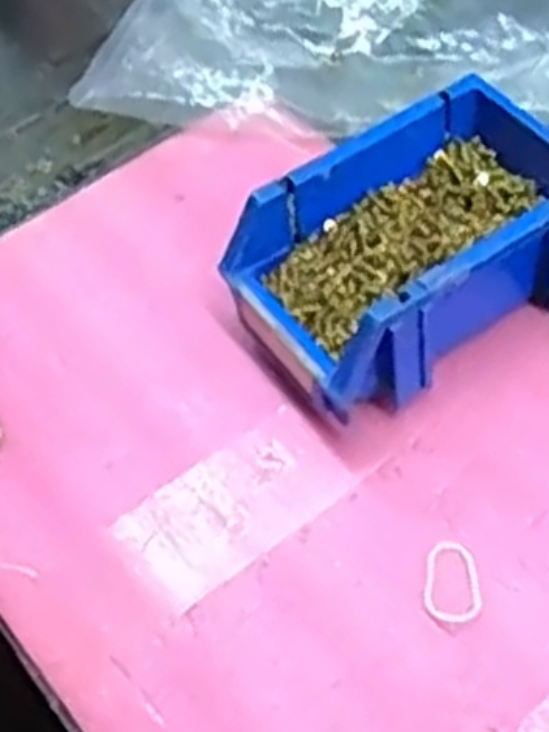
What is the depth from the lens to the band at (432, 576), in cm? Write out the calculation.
Edges: (452, 541), (452, 627)
Actual span across the view ≈ 3.5 cm
Span in pixels = 627 − 541 = 86 px
Focal length ≈ 1100 px
Depth = focal length × actual span ÷ span in pixels = 1100 × 3.5 ÷ 86 = 44.8 cm
